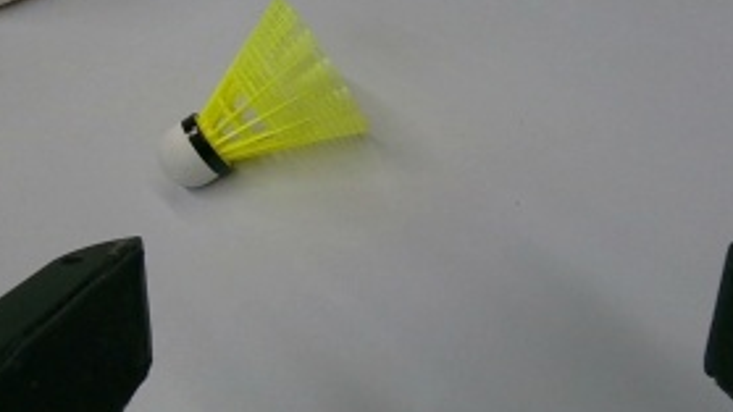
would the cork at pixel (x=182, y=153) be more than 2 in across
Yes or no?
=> no
